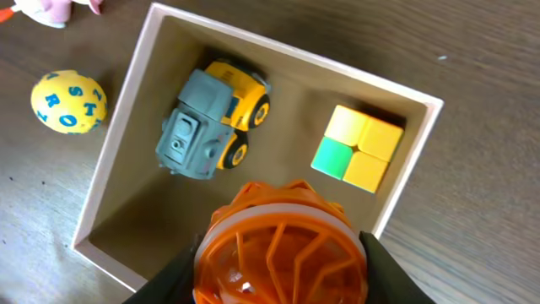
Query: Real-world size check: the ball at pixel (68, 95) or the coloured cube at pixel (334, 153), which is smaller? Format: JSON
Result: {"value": "coloured cube"}
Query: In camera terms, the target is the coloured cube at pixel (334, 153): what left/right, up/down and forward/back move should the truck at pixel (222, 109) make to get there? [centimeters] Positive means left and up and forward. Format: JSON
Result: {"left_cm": -8, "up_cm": -3, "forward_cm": 0}
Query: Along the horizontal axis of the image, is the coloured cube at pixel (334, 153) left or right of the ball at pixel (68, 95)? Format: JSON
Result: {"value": "right"}
